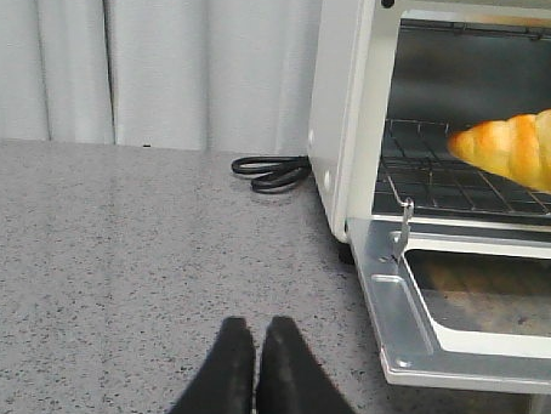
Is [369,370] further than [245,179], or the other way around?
[245,179]

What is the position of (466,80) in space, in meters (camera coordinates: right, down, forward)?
(0.179, -0.118, 0.565)

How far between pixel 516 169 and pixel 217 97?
1.200ft

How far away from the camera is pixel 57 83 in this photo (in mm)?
652

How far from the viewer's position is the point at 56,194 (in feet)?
1.742

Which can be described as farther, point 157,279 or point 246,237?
point 246,237

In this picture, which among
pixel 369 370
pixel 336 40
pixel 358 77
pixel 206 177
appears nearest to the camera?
pixel 369 370

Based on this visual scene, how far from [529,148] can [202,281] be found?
0.760ft

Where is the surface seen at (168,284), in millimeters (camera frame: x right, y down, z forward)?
(-72, 52, 403)

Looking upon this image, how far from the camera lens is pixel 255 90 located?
0.667m

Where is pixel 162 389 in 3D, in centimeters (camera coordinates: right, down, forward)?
(-5.8, 9.3, 30.8)

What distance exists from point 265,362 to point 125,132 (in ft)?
2.016

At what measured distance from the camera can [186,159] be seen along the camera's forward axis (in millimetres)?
650

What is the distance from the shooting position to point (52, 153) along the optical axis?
632 mm

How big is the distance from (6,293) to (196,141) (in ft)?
1.121

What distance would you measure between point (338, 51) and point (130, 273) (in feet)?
0.721

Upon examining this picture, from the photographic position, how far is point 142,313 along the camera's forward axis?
1.209 ft

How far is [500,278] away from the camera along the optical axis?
44.5 cm

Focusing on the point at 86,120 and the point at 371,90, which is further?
the point at 86,120

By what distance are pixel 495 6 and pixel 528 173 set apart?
107mm

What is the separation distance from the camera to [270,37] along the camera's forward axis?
644 millimetres

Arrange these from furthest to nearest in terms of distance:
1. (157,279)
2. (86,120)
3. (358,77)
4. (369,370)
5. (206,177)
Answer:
(86,120), (206,177), (157,279), (358,77), (369,370)

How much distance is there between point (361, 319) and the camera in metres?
0.380
